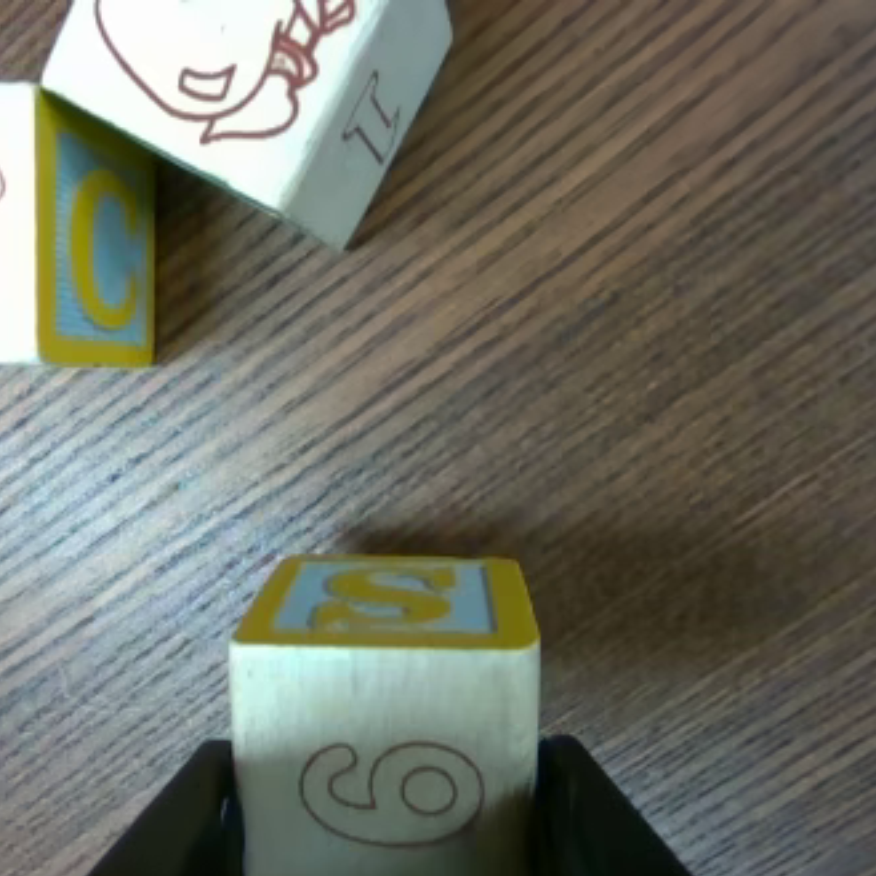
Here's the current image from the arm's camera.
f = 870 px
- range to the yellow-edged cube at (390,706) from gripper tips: 1.7 cm.
